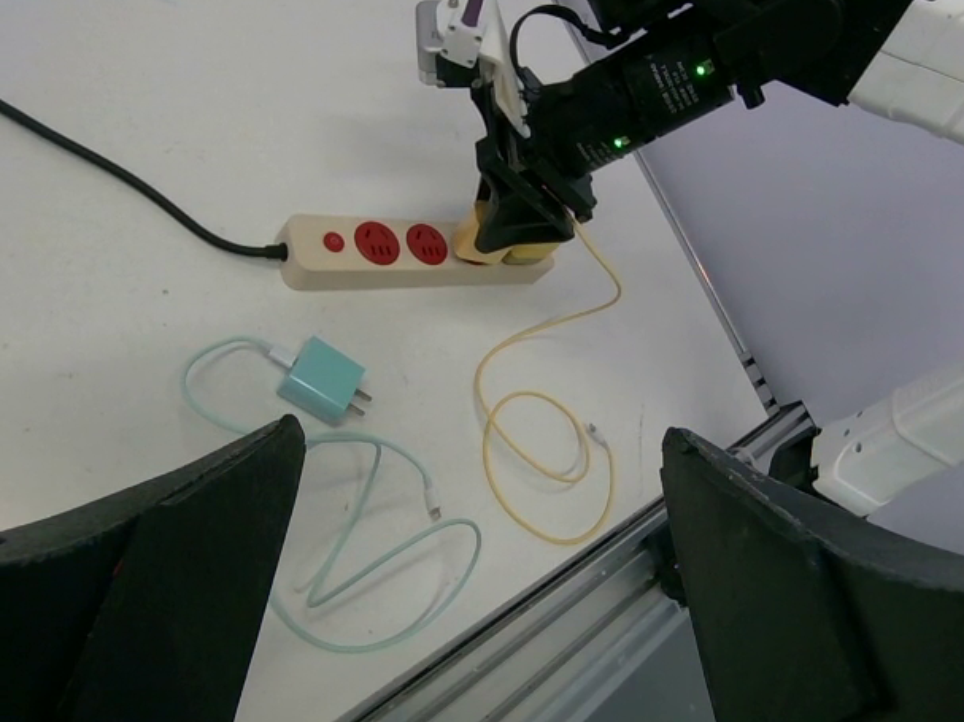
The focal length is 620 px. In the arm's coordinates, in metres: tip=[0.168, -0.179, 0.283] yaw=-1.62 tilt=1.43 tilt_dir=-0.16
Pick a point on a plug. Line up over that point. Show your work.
Plug: at (323, 380)
Where the gripper would land: (206, 587)
Offset right in the image ~ 0.037 m
Offset up in the image ~ 0.130 m
Image right, in the arm's axes = (cos(yaw), sin(yaw)) = (cos(-1.62), sin(-1.62)) = (-0.049, -0.999)
Image up, in the arm's axes = (-sin(yaw), cos(yaw)) = (0.999, -0.049)
Move = offset right * image right + offset up * image up = 0.037 * (-0.049, -0.999) + 0.130 * (0.999, -0.049) = (0.128, -0.043) m
New position = tip + move = (0.168, -0.179) + (0.128, -0.043) = (0.296, -0.222) m
Length of the move = sqrt(0.128**2 + (-0.043)**2) = 0.135 m
Lined up already (within 0.02 m)? 0.135 >= 0.02, so no
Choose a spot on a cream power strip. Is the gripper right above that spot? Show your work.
Cream power strip: at (337, 253)
Where the gripper would land: (206, 587)
Offset right in the image ~ 0.029 m
Offset up in the image ~ 0.228 m
Image right, in the arm's axes = (cos(yaw), sin(yaw)) = (cos(-1.62), sin(-1.62)) = (-0.049, -0.999)
Image up, in the arm's axes = (-sin(yaw), cos(yaw)) = (0.999, -0.049)
Move = offset right * image right + offset up * image up = 0.029 * (-0.049, -0.999) + 0.228 * (0.999, -0.049) = (0.226, -0.040) m
New position = tip + move = (0.168, -0.179) + (0.226, -0.040) = (0.394, -0.219) m
Length of the move = sqrt(0.226**2 + (-0.040)**2) = 0.230 m
Lined up (within 0.02 m)? 0.230 >= 0.02, so no
